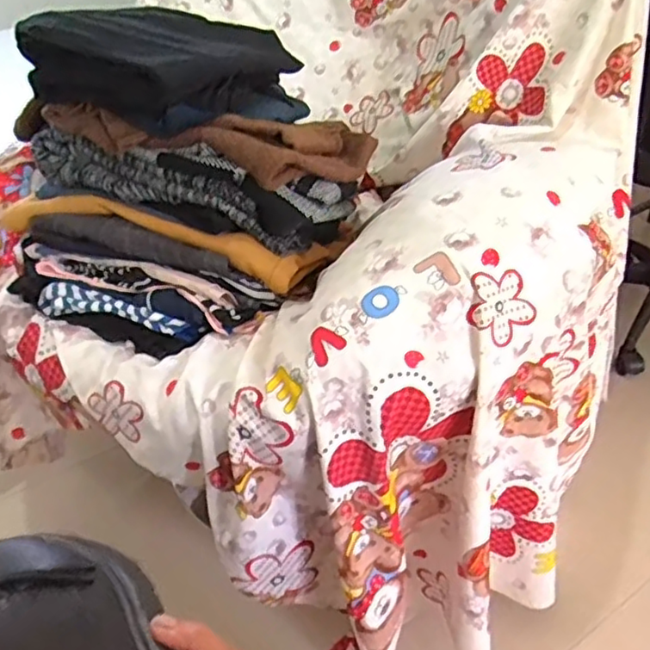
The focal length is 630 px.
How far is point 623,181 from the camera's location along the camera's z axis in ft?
2.691

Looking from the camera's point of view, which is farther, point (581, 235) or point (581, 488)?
point (581, 488)

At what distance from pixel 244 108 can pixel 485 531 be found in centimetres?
56.1

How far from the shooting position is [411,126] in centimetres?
89.0

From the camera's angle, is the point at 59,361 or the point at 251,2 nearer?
the point at 59,361

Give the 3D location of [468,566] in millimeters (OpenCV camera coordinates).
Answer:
(160, 269, 703)

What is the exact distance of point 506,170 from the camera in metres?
0.656

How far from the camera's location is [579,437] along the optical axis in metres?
0.856

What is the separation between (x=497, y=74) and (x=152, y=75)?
0.451m

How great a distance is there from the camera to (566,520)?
105.7 cm

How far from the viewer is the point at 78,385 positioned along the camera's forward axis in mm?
738

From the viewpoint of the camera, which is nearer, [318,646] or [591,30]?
[591,30]

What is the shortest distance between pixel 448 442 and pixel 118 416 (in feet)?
1.223

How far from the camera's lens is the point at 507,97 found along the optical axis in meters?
0.829

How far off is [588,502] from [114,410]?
81.1cm

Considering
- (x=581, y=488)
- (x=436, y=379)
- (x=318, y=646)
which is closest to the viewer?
(x=436, y=379)

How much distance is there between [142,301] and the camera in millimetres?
715

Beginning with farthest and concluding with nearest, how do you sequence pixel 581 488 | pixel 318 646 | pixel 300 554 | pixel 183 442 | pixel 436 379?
pixel 581 488 → pixel 318 646 → pixel 300 554 → pixel 183 442 → pixel 436 379

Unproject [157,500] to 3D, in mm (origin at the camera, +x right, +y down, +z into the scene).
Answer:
(-282, 297, 1073)

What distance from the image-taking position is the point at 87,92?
65.7cm

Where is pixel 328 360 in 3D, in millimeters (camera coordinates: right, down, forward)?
(3, 34, 606)

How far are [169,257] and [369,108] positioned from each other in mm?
438

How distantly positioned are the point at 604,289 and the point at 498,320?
0.803 ft
